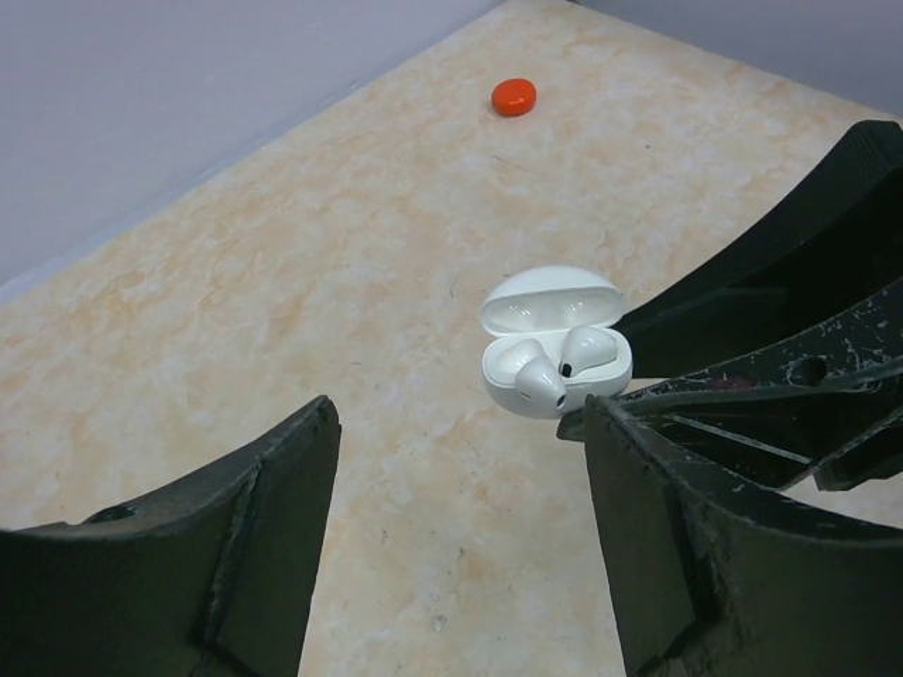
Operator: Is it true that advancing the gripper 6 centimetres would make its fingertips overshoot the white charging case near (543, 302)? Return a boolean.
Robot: True
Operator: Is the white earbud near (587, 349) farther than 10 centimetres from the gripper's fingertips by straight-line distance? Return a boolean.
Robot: False
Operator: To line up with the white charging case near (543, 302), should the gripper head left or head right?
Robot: right
